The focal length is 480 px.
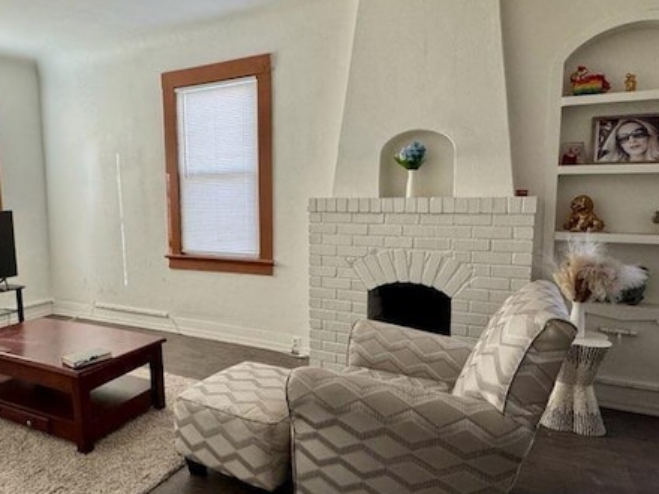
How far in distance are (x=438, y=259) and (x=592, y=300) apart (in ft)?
2.78

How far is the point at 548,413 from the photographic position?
2.68 m

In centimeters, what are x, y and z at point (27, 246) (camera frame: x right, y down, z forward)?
(-307, -1, 454)

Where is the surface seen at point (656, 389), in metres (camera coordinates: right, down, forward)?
(1.82, 0.80, 2.88)

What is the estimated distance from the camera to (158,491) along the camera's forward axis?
6.37 feet

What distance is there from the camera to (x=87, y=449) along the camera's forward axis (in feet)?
7.10

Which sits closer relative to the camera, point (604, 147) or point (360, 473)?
point (360, 473)

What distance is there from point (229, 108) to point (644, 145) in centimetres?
278

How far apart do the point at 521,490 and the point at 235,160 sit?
2920 mm

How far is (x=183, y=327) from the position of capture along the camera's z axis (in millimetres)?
4204

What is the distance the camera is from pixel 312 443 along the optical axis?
66.2 inches

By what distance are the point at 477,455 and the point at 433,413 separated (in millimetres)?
175

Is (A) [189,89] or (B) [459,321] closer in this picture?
(B) [459,321]

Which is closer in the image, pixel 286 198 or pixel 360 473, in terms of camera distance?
pixel 360 473

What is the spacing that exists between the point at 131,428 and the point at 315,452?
126 cm

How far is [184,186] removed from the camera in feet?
13.4

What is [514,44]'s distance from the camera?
298 centimetres

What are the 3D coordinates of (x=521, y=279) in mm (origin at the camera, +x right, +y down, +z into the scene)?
(1078, 185, 2841)

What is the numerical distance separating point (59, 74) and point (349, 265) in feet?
11.7

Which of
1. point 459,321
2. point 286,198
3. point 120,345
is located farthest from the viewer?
point 286,198

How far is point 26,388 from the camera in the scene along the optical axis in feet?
8.59

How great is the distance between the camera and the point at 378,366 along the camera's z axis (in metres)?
2.30

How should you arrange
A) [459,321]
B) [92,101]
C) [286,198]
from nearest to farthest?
[459,321] → [286,198] → [92,101]
